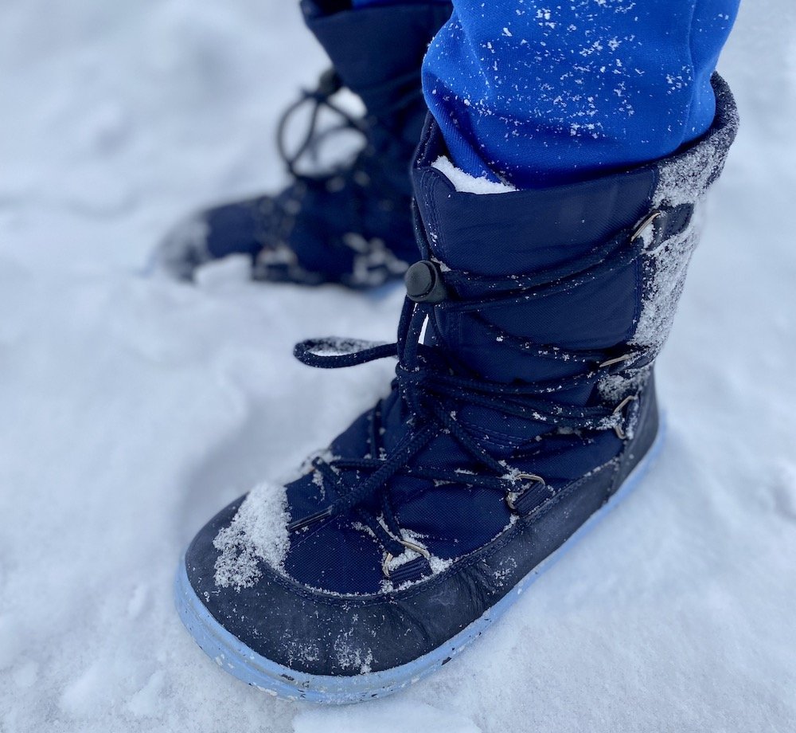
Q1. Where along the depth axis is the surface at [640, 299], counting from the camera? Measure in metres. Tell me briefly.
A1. Somewhere near 0.408 m.

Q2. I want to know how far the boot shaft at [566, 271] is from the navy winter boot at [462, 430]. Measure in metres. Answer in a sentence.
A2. It's about 0.082 m.

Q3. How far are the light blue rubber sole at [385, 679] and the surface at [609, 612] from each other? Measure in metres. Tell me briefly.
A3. About 0.097 m.

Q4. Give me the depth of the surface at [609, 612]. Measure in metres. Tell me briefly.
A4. Depth: 0.439 m.

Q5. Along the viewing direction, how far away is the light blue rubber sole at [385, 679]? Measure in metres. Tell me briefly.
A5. 0.407 m.

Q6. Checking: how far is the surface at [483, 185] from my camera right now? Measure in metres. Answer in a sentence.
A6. It's 0.386 m away.

